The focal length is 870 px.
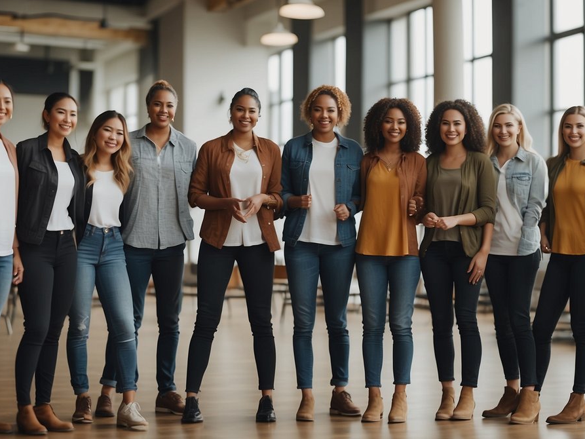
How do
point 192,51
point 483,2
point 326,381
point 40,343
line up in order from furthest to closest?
point 192,51 > point 483,2 > point 326,381 > point 40,343

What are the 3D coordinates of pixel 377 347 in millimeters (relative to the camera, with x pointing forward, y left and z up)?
(4391, -428, -648)

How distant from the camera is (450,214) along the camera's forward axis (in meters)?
4.29

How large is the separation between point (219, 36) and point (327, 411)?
1159 centimetres

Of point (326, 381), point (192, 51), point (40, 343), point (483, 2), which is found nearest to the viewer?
point (40, 343)

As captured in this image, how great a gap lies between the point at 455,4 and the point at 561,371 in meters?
5.46

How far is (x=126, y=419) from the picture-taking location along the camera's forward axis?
4136mm

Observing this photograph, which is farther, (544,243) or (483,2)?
(483,2)

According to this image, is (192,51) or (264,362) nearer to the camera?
(264,362)

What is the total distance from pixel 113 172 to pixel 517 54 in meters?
6.92

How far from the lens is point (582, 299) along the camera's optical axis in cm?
426

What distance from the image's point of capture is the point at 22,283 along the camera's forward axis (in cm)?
393

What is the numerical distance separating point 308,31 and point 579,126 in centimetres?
994

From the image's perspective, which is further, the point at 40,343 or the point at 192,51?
the point at 192,51

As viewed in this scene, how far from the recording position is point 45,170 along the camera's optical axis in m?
3.96

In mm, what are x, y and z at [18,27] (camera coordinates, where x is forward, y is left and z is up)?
(15775, 4961, 3485)

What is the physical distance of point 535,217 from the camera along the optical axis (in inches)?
171

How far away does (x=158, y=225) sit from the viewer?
4.30m

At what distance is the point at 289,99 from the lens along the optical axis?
49.2 ft

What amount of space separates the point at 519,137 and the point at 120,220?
82.6 inches

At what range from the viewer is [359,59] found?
12614mm

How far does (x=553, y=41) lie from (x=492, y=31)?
72cm

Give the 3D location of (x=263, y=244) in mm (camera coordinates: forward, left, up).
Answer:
(4271, 145, -121)
